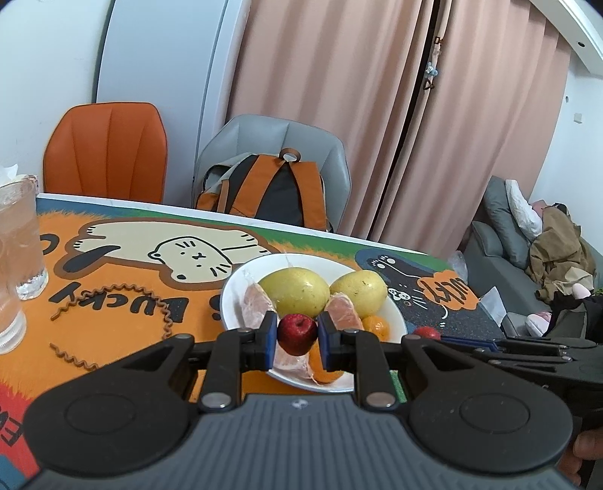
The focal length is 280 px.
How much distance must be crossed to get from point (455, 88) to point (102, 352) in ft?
6.282

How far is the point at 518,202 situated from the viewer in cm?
161.1

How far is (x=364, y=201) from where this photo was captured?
1.674 meters

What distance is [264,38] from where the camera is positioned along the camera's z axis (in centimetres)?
113.7

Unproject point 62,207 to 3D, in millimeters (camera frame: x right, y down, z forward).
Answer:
(-459, -86, 398)

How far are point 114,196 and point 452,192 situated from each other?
6.372ft

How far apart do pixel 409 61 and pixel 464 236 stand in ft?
4.523

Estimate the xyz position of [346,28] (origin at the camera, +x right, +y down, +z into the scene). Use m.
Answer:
(0.259, -1.186, 1.129)

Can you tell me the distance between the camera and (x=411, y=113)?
1408 mm

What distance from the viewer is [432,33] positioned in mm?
1134

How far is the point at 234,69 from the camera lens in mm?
1192

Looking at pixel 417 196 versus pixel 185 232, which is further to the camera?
pixel 417 196

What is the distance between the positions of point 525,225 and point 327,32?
71.60 inches

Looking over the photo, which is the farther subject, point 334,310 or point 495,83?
point 495,83

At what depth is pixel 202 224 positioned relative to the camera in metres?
0.465

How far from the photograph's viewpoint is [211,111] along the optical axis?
92.5cm

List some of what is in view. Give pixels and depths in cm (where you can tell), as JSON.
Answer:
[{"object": "small red apple", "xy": [297, 334], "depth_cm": 12.8}, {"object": "brown wavy ring", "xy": [124, 313]}, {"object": "white plate", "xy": [230, 306], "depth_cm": 27.3}]

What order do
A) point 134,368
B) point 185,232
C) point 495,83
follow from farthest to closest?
point 495,83
point 185,232
point 134,368
